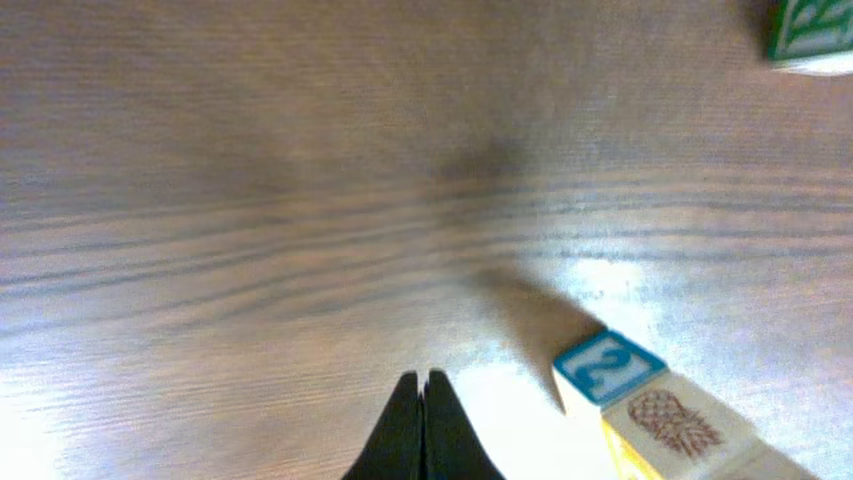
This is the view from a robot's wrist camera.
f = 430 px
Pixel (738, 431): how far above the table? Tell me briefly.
Relative to the table, the height of pixel (738, 431) is 5.6 cm.
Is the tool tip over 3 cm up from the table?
yes
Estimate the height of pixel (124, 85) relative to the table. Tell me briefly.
Measured up from the table, pixel (124, 85) is at 0.0 cm.
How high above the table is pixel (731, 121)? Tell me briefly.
Measured up from the table, pixel (731, 121) is at 0.0 cm.
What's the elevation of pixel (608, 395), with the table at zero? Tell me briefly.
Measured up from the table, pixel (608, 395) is at 2.6 cm.
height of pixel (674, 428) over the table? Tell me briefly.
Pixel (674, 428) is 4.6 cm above the table.
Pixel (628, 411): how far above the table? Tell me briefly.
Relative to the table, the height of pixel (628, 411) is 3.4 cm.
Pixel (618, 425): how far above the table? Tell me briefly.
Pixel (618, 425) is 3.6 cm above the table.
